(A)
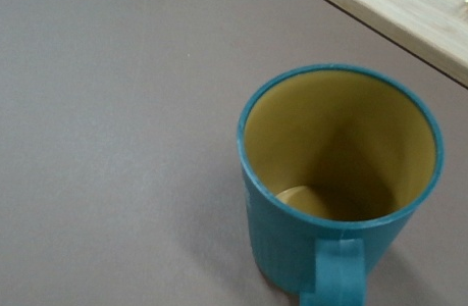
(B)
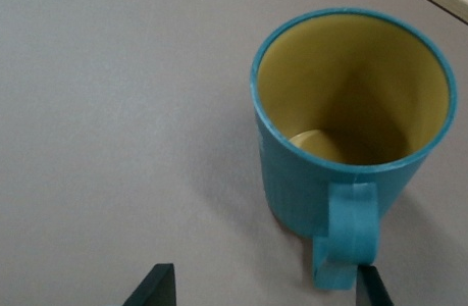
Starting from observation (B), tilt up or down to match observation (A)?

up

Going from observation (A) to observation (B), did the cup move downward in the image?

no

